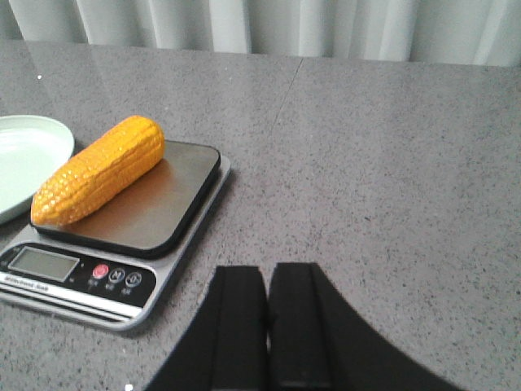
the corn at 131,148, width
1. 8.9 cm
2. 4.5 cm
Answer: 2. 4.5 cm
